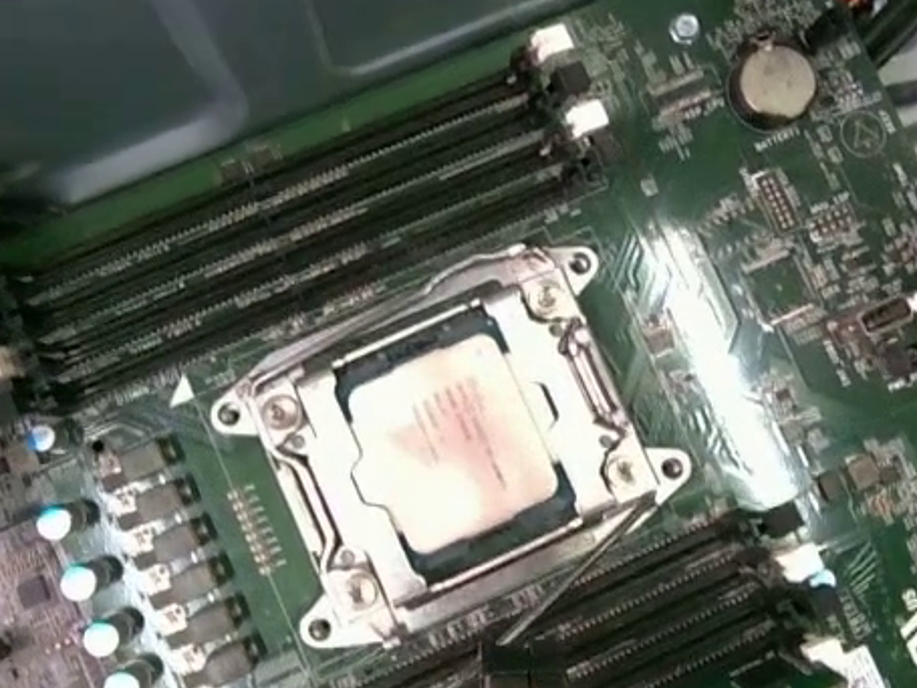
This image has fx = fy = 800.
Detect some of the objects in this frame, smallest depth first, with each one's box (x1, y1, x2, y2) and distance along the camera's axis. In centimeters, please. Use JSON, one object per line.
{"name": "cylindrical capacitor", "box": [83, 607, 143, 660], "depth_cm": 18.0}
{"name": "cylindrical capacitor", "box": [58, 557, 121, 603], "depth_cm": 18.1}
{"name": "cylindrical capacitor", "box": [36, 500, 97, 543], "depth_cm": 18.3}
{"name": "silver CPU processor", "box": [212, 246, 691, 648], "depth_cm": 18.9}
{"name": "black RAM slot", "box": [52, 139, 550, 363], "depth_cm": 19.6}
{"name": "black RAM slot", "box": [26, 105, 550, 323], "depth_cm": 19.8}
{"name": "black RAM slot", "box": [28, 113, 542, 327], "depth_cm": 19.9}
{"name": "black RAM slot", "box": [58, 167, 586, 404], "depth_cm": 20.0}
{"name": "black RAM slot", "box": [30, 69, 536, 274], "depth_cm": 20.1}

